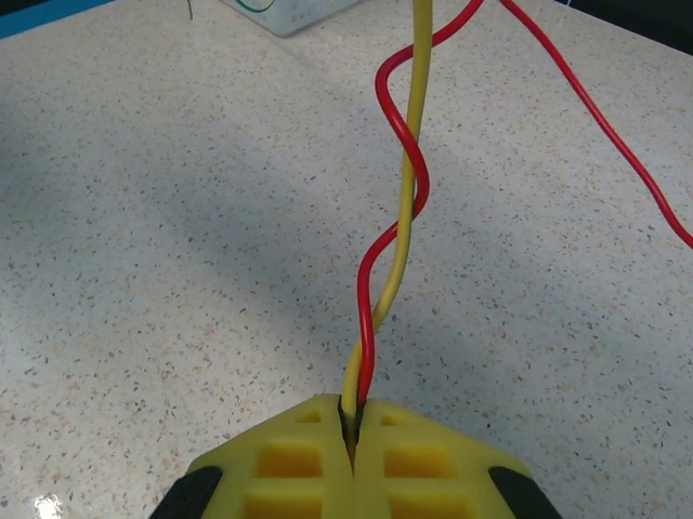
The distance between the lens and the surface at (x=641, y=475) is 21.7 centimetres.
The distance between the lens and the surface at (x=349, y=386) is 8.8 centimetres.
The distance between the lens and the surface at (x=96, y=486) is 21.4 centimetres.
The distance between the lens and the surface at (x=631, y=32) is 46.0 centimetres.
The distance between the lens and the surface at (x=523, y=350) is 25.6 centimetres.
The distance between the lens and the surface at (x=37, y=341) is 25.9 centimetres.
